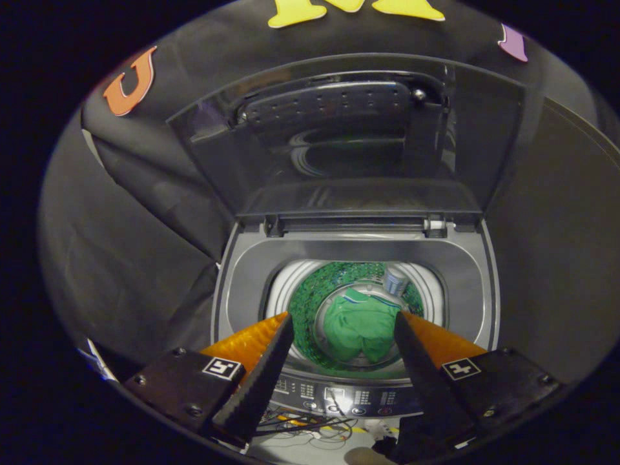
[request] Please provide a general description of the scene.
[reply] A wide-angle view shows a grey top-loading washing machine with its lid raised and green fabric inside the drum. Two gripper fingers with orange sections and black-and-white markers extend in from the lower left and lower right. Dark material hangs behind the machine, with colourful cut-out letters along the top.
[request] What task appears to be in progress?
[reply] The gripper appears to be loading laundry into a washing machine or removing it.
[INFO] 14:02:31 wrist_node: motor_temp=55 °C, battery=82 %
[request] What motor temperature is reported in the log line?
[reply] The reported motor temperature is 55 °C.
[request] Range to the washing machine located at <239, 272>?
[reply] The camera is 0.275 m from the washing machine located at <239, 272>.
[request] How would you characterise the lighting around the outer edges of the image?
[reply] Very dark, with black corners.
